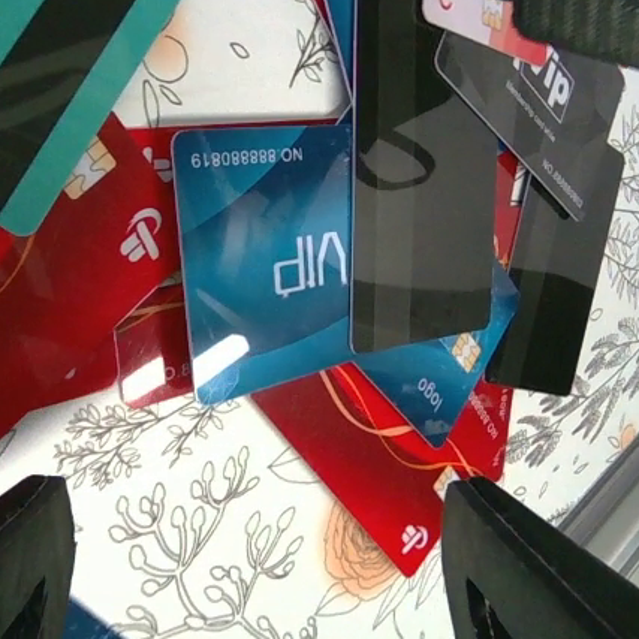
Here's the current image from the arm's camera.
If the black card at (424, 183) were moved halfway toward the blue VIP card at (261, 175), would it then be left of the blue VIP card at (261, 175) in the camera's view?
No.

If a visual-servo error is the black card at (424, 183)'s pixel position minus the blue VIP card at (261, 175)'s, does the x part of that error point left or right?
Right.

